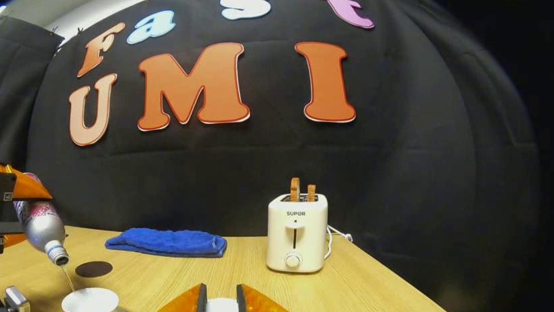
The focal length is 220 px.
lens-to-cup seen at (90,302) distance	12 centimetres.
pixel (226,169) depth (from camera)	59 centimetres.
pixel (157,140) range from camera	60 centimetres.
